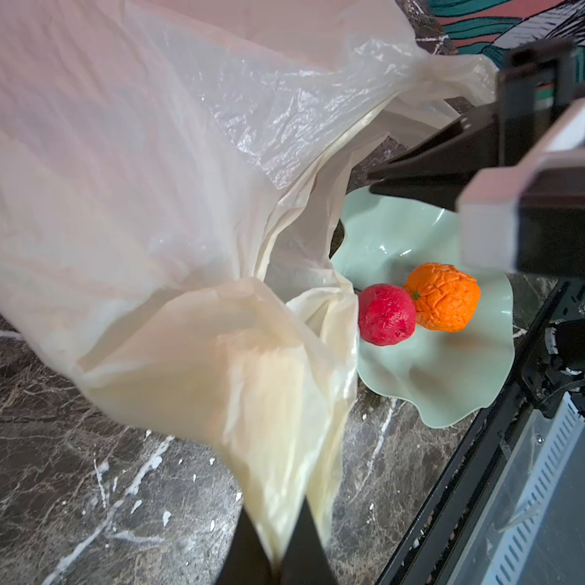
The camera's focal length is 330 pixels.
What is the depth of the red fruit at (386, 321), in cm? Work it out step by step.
Actual span ≈ 5.2 cm
Edge pixels: (386, 345), (388, 285)
Span in the image = sqrt((388 - 386)^2 + (345 - 285)^2) = 60 px
Distance from the camera = focal length * actual span / span in the image = 330 * 5.2 / 60 = 28.6 cm
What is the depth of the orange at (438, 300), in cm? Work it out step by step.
Actual span ≈ 6.3 cm
Edge pixels: (425, 327), (455, 267)
Span in the image = sqrt((455 - 425)^2 + (327 - 267)^2) = 67 px
Distance from the camera = focal length * actual span / span in the image = 330 * 6.3 / 67 = 31.0 cm
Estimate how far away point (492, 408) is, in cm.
38.9
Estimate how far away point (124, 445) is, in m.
0.24
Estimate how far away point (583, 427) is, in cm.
43.8
